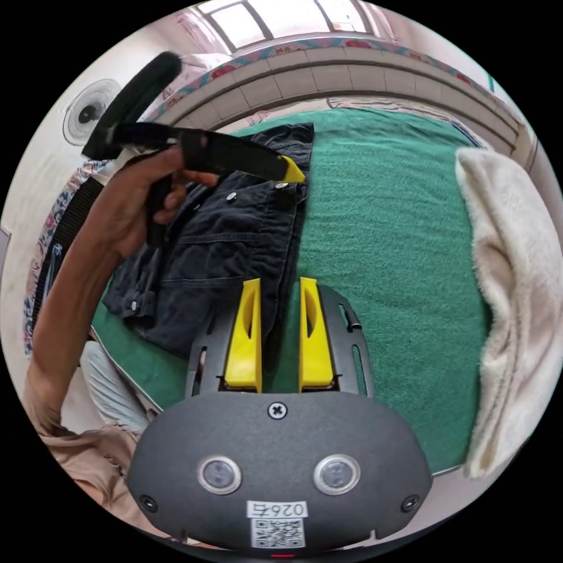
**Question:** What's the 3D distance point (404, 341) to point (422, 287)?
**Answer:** 10.1 cm.

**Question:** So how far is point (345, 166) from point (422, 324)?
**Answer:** 40.8 cm.

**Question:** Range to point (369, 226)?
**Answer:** 28.8 cm.

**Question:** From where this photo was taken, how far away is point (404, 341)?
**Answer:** 22.2 cm.

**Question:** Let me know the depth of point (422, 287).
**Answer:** 23.0 cm.

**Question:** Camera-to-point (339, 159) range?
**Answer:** 35.5 cm.

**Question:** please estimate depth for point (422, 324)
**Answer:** 21.7 cm.

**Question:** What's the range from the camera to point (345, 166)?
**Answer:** 34.3 cm.

